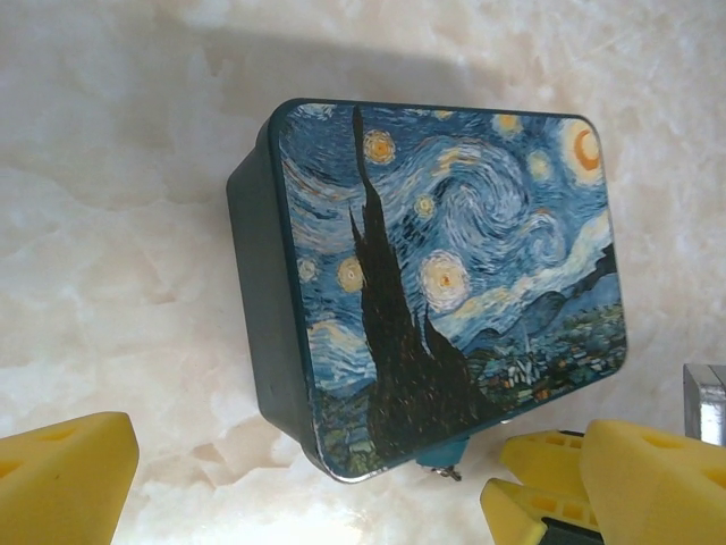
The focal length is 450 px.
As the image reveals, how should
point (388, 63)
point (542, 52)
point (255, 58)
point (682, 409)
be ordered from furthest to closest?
point (682, 409) → point (542, 52) → point (388, 63) → point (255, 58)

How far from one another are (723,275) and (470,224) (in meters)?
0.408

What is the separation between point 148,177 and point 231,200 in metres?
0.036

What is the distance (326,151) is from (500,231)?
8.2 centimetres

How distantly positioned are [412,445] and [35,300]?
0.152 meters

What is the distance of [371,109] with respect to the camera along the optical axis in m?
0.159

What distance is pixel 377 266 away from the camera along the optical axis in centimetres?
15.6

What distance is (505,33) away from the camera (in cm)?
30.7

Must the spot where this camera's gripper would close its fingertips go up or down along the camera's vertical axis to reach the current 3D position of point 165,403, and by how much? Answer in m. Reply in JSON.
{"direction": "down", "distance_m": 0.020}

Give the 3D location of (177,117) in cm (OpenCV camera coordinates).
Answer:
(-8.0, -7.1, 19.9)

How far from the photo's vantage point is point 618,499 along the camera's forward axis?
8.3cm

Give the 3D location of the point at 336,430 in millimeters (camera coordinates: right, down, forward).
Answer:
(-6, 50, 145)

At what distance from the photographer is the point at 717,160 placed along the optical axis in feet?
1.463

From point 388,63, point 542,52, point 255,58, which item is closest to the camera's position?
point 255,58

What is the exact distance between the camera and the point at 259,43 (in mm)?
220

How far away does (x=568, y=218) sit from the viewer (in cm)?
20.7

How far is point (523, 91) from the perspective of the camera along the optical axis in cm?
31.2

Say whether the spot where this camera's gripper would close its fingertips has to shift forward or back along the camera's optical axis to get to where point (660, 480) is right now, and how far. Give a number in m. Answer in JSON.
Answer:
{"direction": "back", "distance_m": 0.022}

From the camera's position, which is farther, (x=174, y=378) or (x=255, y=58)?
(x=255, y=58)

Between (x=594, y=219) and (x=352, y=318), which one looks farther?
(x=594, y=219)

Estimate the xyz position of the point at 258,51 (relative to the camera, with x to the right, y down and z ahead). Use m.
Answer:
(-0.048, -0.111, 0.220)

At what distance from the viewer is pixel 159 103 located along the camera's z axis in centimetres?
19.6

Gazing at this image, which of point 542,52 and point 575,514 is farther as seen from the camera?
point 542,52

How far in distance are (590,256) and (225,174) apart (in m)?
0.178

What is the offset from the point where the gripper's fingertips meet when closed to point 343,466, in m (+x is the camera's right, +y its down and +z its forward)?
(-0.005, 0.028, 0.051)

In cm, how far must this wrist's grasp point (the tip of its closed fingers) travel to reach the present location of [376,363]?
6.0
